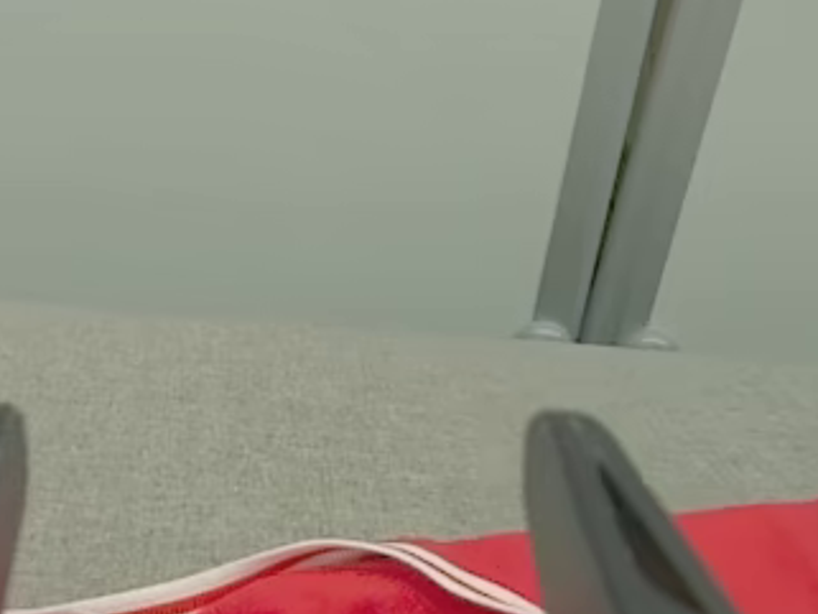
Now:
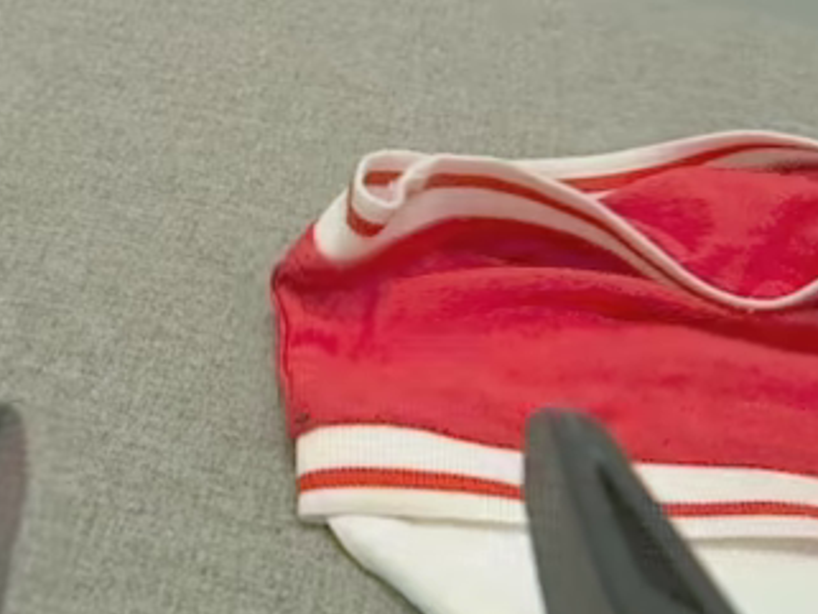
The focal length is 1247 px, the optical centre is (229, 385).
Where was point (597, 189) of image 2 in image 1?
[181, 613]
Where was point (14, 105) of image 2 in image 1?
out of view
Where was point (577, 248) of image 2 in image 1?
out of view
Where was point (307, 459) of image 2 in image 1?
out of view
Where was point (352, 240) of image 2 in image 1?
out of view
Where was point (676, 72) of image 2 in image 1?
[294, 433]
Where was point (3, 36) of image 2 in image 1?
out of view
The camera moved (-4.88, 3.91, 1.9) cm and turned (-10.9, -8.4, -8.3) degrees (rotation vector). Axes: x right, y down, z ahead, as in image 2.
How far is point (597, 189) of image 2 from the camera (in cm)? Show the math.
Same point in image 1: (181, 613)
Lens distortion: small
Corrected for the turn = (181, 613) rotated by (10.9, 8.4, 8.3) degrees = (349, 378)
Parallax in x = 349 - 597 = -248 px
Pixels from centre = 349 - 229 = 120 px
Depth = (focal length × move right - pixels from centre × move ahead) / parallax = (1247 × (-4.88) - 120 × 1.9) / (-248) = (-6085.36 - 228) / (-248) = -6313.36 / (-248) = 25.5 cm
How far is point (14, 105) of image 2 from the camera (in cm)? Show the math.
Same point in image 1: out of view, so can't triangulate
Estimated depth ≈ 30.2 cm
